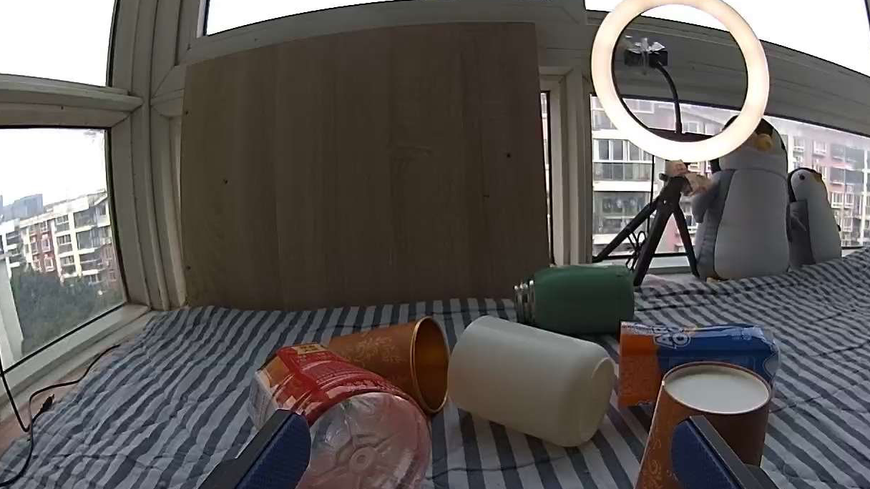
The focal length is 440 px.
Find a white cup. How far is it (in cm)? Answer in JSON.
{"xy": [546, 384], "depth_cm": 26.0}
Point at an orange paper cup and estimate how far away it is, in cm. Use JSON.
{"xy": [411, 352], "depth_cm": 29.7}
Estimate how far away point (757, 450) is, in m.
0.160
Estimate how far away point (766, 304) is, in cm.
51.4
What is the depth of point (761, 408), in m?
0.157
